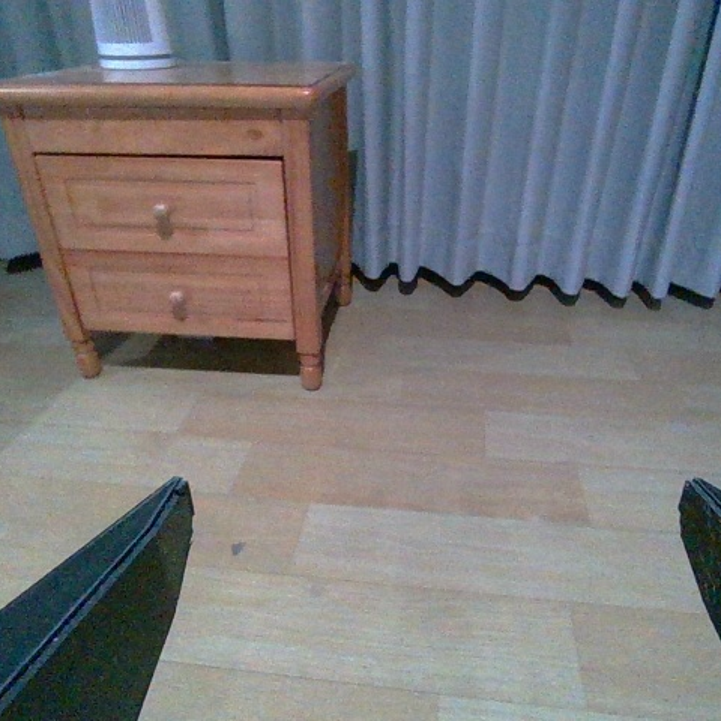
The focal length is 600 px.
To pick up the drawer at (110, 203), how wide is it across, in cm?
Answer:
13.3 centimeters, roughly.
